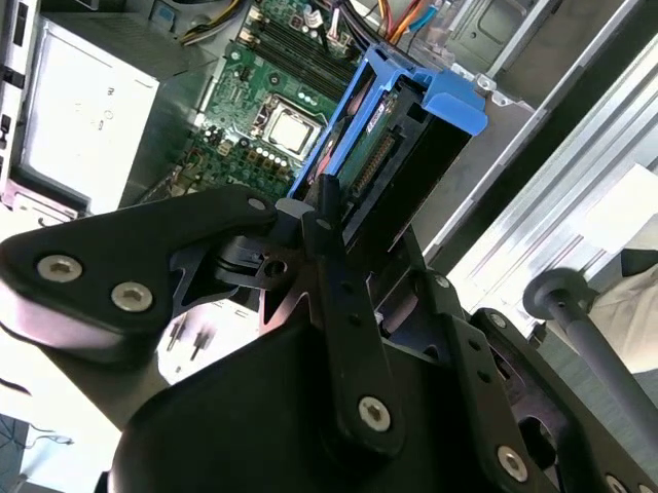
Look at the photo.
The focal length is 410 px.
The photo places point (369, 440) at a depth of 0.061 m.
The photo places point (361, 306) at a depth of 0.088 m.
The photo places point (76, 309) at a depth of 0.062 m.
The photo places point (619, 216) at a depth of 0.480 m.
